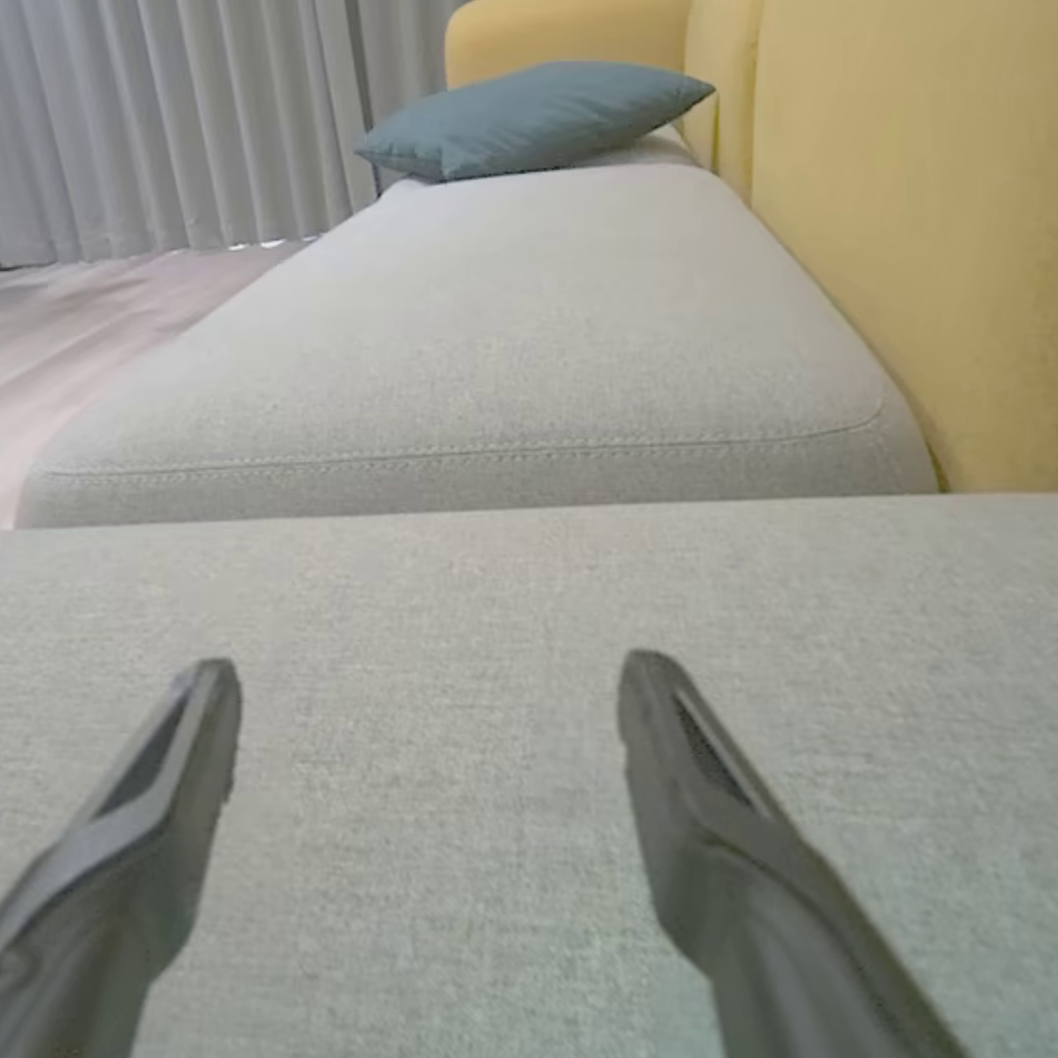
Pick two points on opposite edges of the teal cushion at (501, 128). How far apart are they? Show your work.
Physical size ≈ 54.2 cm
Edge pixels: (377, 164), (688, 76)
Size in the image = sqrt((688 - 377)^2 + (164 - 76)^2) = 323 px
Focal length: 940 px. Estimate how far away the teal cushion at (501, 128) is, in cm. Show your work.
Depth = focal length * physical size / size in the image = 940 * 54.2 / 323 = 157.7 cm
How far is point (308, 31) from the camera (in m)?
3.31
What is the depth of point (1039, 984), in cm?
14.3
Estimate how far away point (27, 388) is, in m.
2.13
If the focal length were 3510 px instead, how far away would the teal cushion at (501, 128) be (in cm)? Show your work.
Depth = focal length * physical size / size in the image = 3510 * 54.2 / 323 = 589.0 cm
